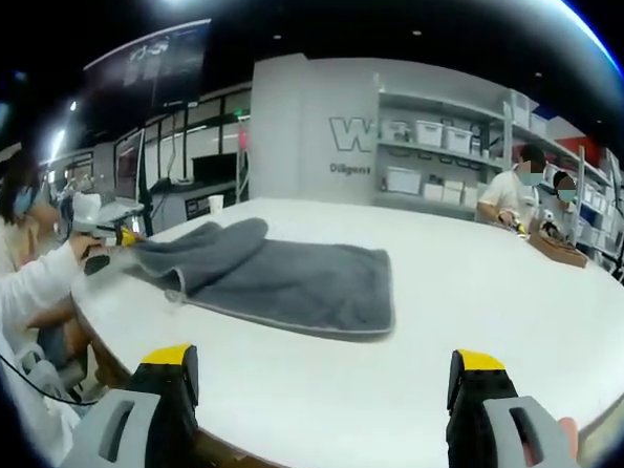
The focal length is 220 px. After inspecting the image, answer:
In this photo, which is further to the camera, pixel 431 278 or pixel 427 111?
pixel 427 111

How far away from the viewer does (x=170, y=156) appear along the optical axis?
12.569ft

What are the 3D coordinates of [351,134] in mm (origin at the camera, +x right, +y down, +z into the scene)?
(505, -1289, 2636)

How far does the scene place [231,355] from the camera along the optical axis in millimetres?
236

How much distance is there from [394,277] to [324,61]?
3.136 metres

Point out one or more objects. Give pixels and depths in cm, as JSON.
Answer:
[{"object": "grey towel", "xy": [295, 281], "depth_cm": 40.5}]

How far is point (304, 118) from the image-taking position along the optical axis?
2680 mm

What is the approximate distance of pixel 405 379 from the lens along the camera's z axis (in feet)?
0.659

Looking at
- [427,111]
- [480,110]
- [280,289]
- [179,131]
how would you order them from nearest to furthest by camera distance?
1. [280,289]
2. [480,110]
3. [427,111]
4. [179,131]

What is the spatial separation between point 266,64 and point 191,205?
7.238 feet

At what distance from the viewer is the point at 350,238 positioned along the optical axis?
0.664 m

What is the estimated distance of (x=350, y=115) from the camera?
8.401 feet

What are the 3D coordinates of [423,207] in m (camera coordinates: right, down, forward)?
(1.356, -0.346, 2.467)

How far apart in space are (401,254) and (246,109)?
366.9cm

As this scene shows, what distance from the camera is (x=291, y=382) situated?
0.672 ft

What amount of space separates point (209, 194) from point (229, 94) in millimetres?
2167

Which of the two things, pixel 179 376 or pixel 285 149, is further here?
pixel 285 149

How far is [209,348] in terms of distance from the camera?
0.240m
